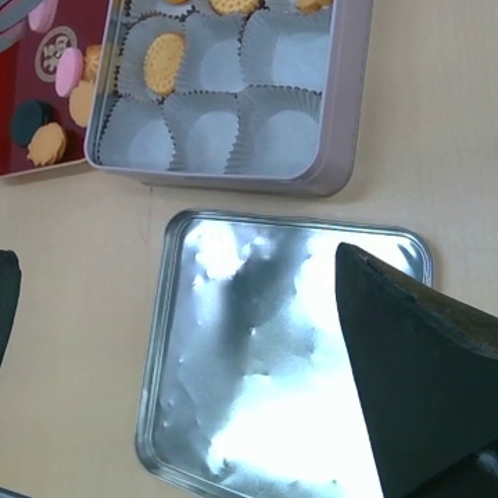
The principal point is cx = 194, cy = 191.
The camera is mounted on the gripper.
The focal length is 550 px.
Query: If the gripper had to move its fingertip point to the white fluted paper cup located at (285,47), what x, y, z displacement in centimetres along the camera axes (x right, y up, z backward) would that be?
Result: (6.8, 11.8, -23.0)
